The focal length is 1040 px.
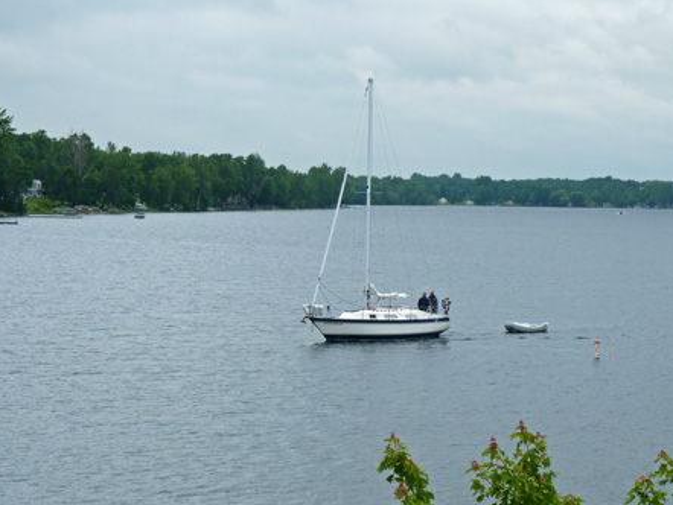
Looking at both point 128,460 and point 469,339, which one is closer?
point 128,460

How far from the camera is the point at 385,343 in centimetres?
7332

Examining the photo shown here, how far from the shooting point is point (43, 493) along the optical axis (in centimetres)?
3758

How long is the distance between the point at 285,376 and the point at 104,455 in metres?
19.8

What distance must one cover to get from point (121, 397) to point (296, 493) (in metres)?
19.9

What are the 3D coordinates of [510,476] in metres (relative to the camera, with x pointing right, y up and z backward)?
(2.53, -3.26, -15.06)

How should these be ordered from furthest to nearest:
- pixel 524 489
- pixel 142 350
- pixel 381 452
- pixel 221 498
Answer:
pixel 142 350
pixel 381 452
pixel 221 498
pixel 524 489

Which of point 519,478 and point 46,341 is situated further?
point 46,341

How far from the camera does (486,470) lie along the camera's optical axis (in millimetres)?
15680

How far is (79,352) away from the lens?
70.4 meters

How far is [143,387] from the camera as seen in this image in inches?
2289

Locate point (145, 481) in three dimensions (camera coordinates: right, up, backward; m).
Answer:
(-7.15, -8.58, -39.12)

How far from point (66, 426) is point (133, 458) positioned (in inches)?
265

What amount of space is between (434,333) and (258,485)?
124 feet

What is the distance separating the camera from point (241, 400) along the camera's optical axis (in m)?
54.4

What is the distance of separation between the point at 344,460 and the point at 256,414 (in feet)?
31.2

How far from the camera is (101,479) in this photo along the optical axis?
39444mm

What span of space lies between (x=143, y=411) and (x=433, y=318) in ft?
92.2

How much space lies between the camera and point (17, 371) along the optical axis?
2446 inches

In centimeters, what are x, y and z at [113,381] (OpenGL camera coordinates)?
(-1276, -736, -5985)

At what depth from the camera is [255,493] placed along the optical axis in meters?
37.7

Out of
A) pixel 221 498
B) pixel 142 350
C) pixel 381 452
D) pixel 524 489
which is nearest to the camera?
pixel 524 489

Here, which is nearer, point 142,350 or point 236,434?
point 236,434
